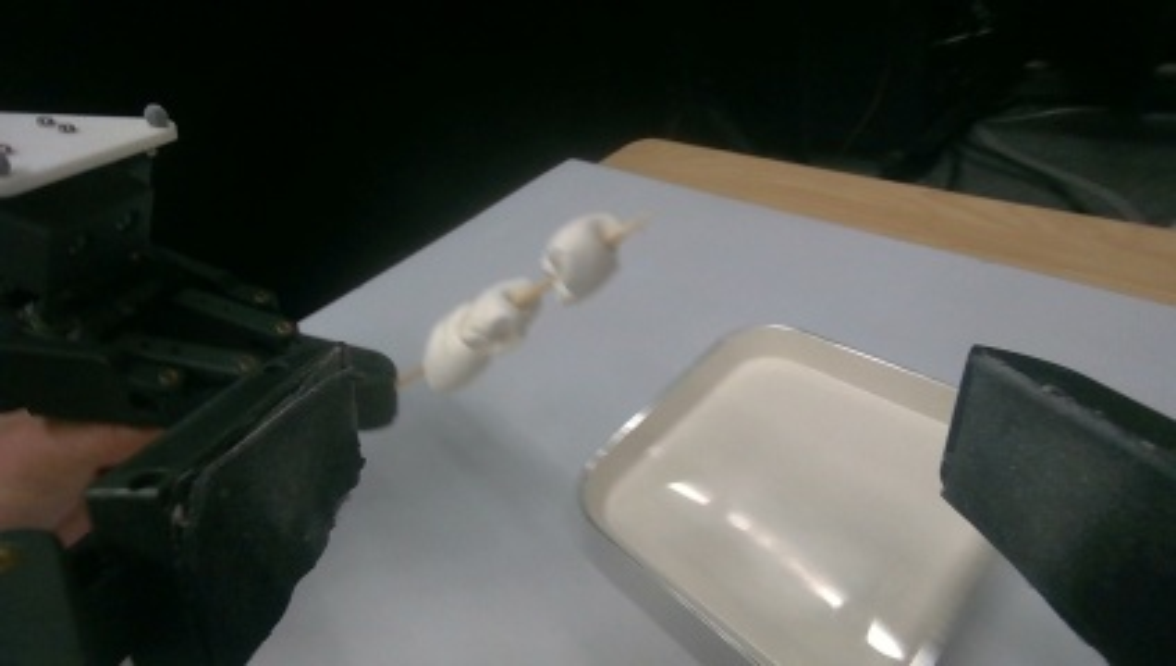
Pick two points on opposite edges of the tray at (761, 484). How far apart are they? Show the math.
Real span ≈ 15.3 cm
Edge pixels: (680, 377), (955, 615)
Span in pixels = √((955 − 680)² + (615 − 377)²) = 364 px
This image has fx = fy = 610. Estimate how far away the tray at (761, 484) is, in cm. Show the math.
Depth = focal length × real span ÷ span in pixels = 610 × 15.3 ÷ 364 = 25.6 cm
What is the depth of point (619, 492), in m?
0.29
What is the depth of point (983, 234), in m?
0.39
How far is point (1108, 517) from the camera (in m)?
0.07
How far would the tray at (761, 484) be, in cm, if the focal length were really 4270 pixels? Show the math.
Depth = focal length × real span ÷ span in pixels = 4270 × 15.3 ÷ 364 = 179.5 cm
